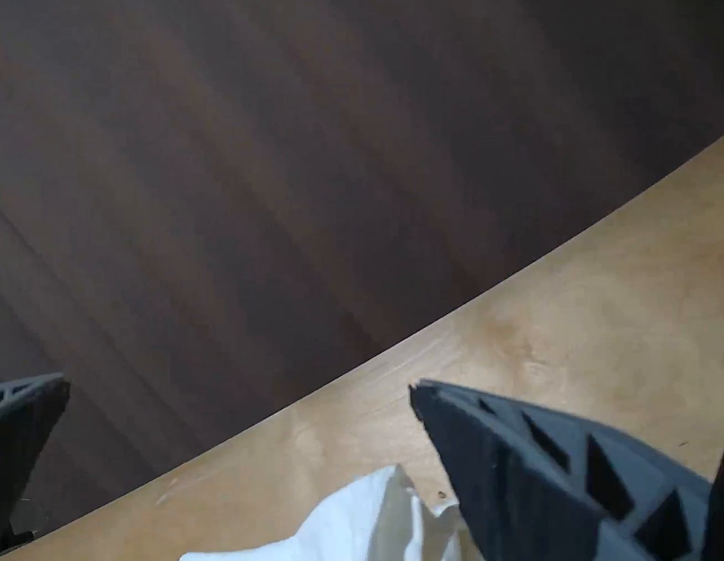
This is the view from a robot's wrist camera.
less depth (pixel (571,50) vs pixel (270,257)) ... pixel (571,50)
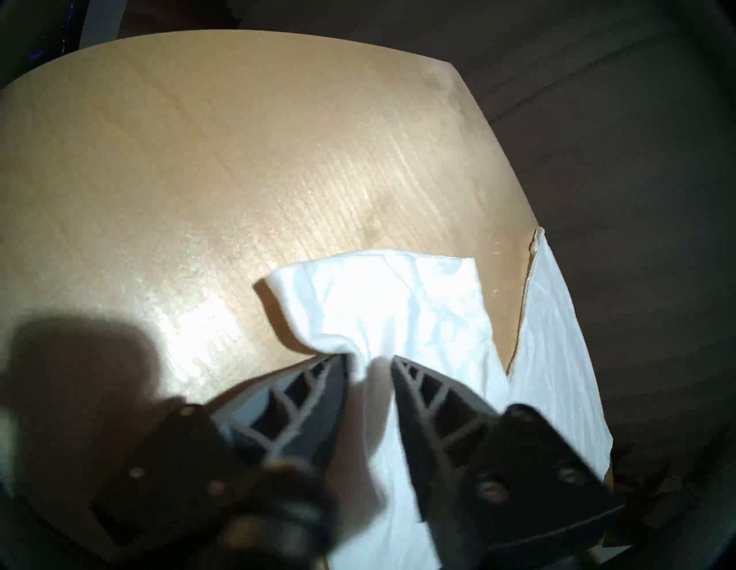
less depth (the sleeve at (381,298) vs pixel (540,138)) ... the sleeve at (381,298)
